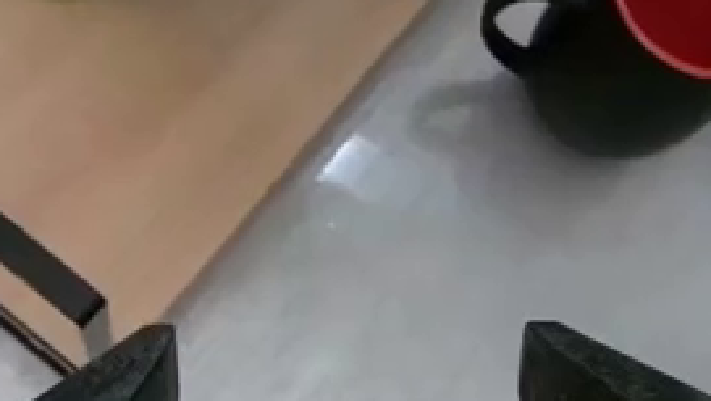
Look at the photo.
How far away does the point at (132, 137) sit from the point where this was shot (mm)? Digits only.
Answer:
387
Say whether the point at (633, 121) is located less than 600 mm from the camera that shot this.
Answer:
yes
How far is it from the point at (470, 90) over to the point at (135, 305) (mm)? Digits only.
Answer:
241
Is the point at (77, 100) in excess of 200 mm from the lens?
Answer:
yes
Depth to the point at (135, 305), please. (Unit: mm) Digits only.
Answer:
359
Need depth of the point at (156, 132) from the camera. (Unit: mm) Digits only.
Answer:
391
What's the distance to the point at (64, 72) from the camera position (mm)? Digits only.
Answer:
390
From the camera, how far is the point at (470, 90) (mm)? Digits only.
Answer:
502
